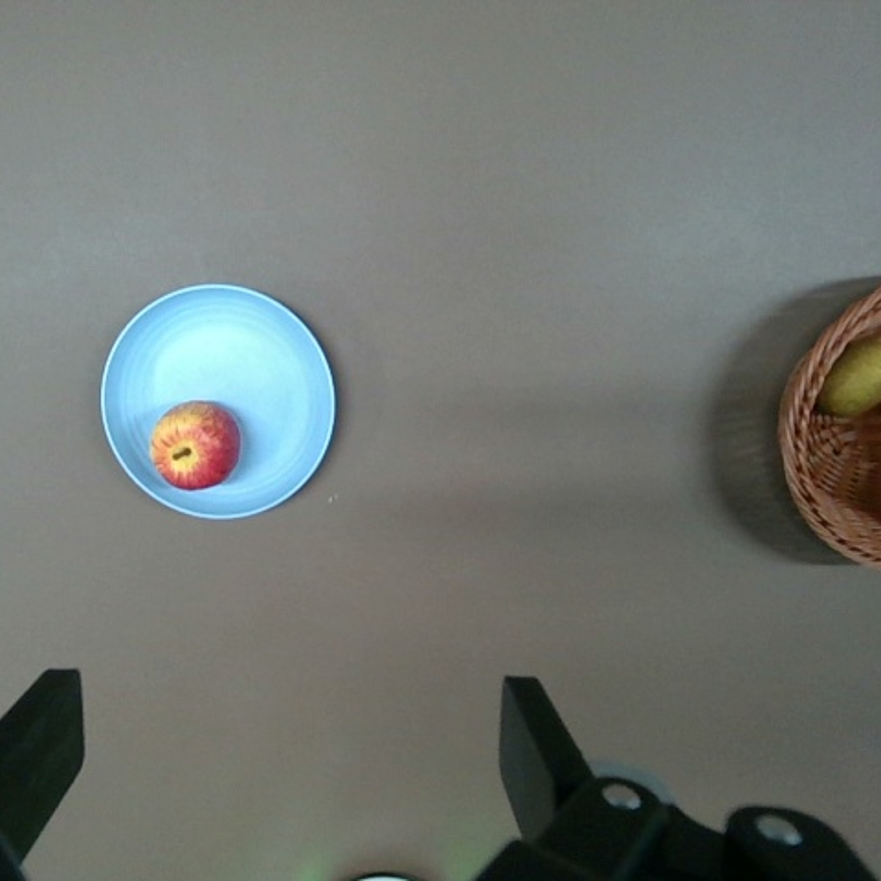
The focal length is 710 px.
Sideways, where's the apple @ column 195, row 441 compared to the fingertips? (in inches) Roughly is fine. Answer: 4 in to the left, roughly.
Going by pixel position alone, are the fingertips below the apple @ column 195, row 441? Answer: Yes.
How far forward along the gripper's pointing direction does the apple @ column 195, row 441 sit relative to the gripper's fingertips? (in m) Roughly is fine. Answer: About 0.41 m, forward only.
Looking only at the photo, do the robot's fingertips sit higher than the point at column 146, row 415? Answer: No.
